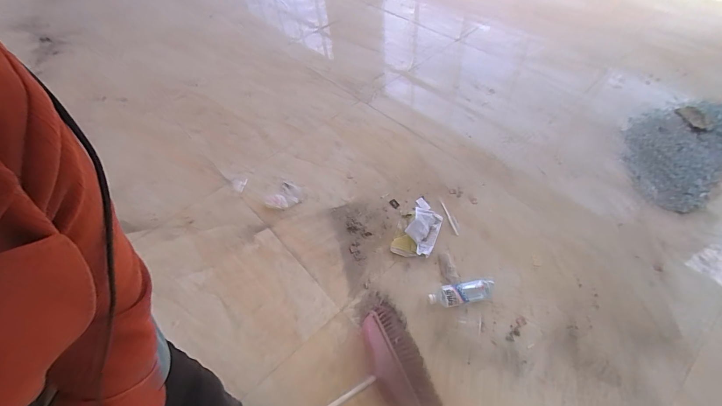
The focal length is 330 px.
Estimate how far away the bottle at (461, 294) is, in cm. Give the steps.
Opposite edges: (428, 297), (493, 286)
Actual size ≈ 21.0 cm
Apparent size = √((493 − 428)² + (297 − 286)²) = 66 px
Distance from the camera = focal length × actual size ÷ apparent size = 330 × 21.0 ÷ 66 = 105.0 cm
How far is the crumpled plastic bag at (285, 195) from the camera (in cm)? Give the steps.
Opposite edges: (265, 199), (301, 199)
Actual size ≈ 14.7 cm
Apparent size = 301 − 265 = 36 px
Distance from the camera = focal length × actual size ÷ apparent size = 330 × 14.7 ÷ 36 = 134.8 cm
